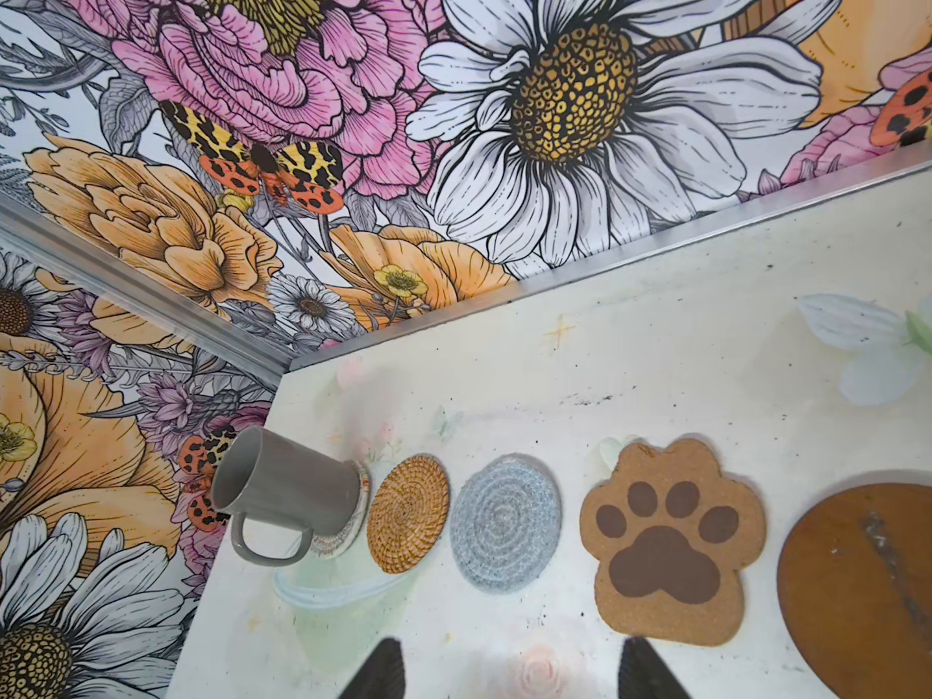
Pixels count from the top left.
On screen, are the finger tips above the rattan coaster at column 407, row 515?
no

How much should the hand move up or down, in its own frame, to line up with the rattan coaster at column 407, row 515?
19.0 cm down

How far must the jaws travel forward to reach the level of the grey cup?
27.8 cm

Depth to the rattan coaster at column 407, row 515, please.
42.9 cm

